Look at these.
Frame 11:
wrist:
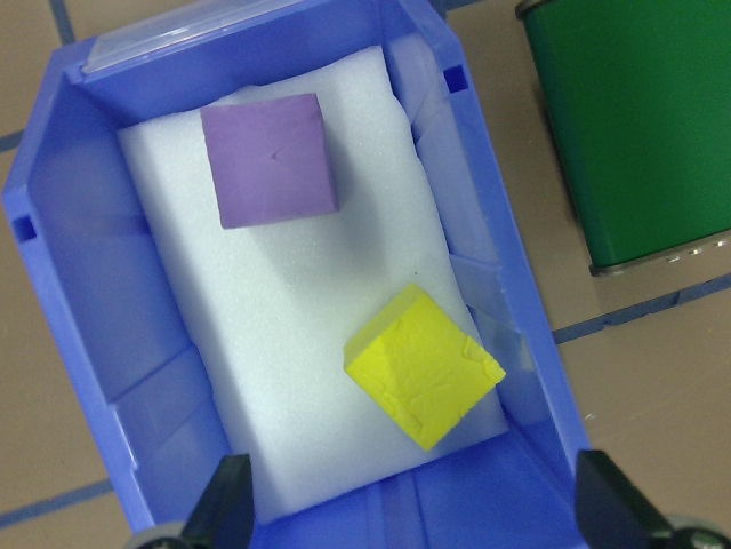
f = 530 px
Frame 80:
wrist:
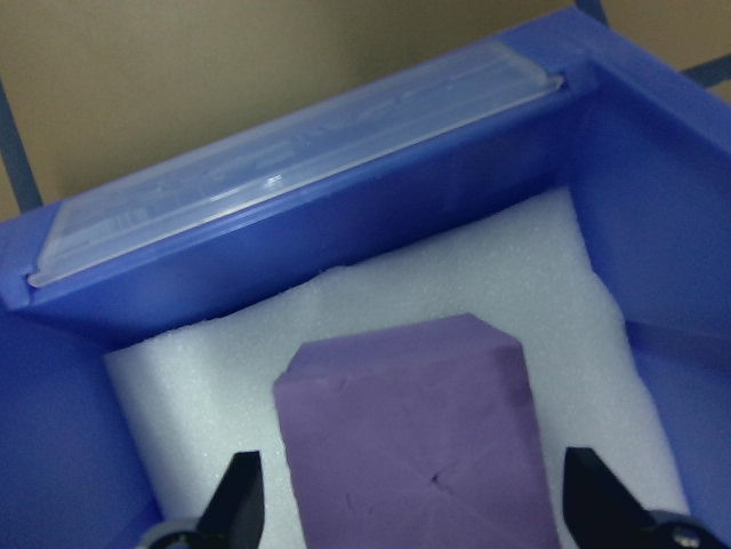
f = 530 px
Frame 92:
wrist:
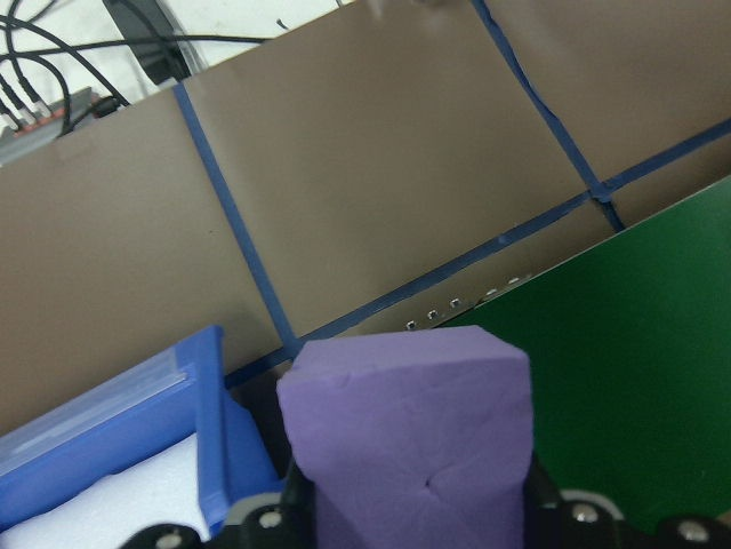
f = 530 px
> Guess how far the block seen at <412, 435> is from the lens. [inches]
About 5.0 in.
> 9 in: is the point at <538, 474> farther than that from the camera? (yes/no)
no
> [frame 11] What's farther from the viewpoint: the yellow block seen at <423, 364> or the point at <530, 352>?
the yellow block seen at <423, 364>
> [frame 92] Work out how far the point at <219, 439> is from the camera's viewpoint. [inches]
That's 9.5 in.
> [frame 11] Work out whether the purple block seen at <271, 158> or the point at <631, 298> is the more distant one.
My answer is the point at <631, 298>.
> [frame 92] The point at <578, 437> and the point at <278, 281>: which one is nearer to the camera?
The closer one is the point at <578, 437>.
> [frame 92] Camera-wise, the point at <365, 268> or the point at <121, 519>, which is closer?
The point at <121, 519> is nearer.
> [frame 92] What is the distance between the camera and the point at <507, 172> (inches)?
I'd estimate 15.4 in.
